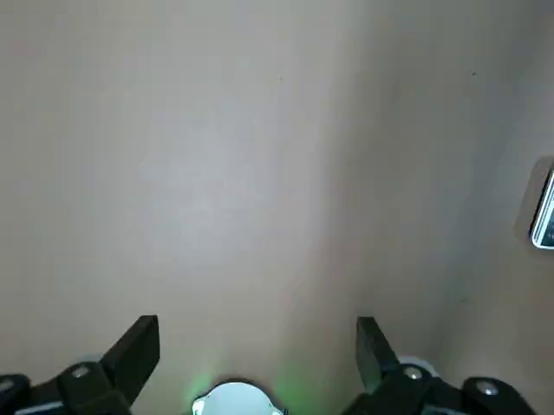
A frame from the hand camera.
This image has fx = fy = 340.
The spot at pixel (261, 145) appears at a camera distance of 0.558 m.
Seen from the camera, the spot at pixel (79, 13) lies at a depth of 0.517 m.
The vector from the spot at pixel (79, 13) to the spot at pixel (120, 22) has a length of 0.064 m.
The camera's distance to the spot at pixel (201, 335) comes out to 0.655 m.
